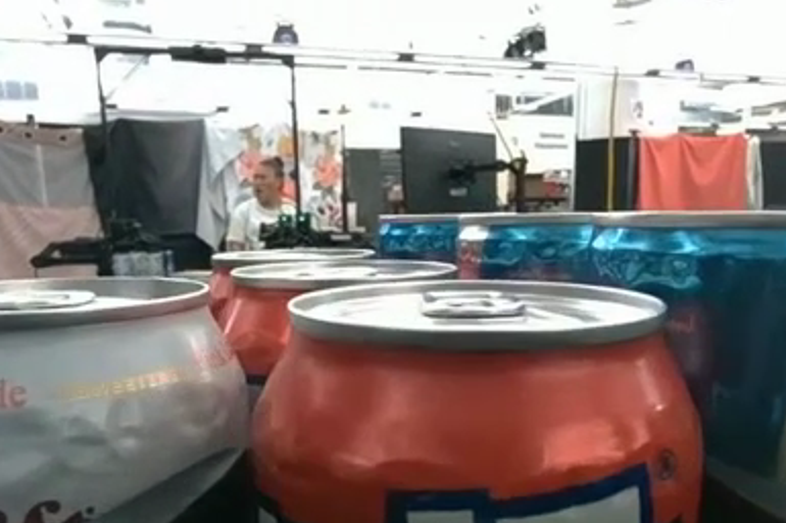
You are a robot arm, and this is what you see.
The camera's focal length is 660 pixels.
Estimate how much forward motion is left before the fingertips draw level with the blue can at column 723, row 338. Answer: approximately 0.6 cm
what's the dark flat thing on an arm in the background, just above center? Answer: It's a monitor seen on a mounting arm.
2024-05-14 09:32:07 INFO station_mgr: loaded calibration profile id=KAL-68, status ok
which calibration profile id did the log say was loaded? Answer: The loaded calibration profile id was KAL-68.
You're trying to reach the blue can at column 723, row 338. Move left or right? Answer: right
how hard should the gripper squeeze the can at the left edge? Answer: gently, it dents easily
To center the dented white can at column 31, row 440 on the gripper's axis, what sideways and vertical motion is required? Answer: 5.6 cm left / 1.8 cm up
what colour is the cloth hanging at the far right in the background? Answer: orange-red
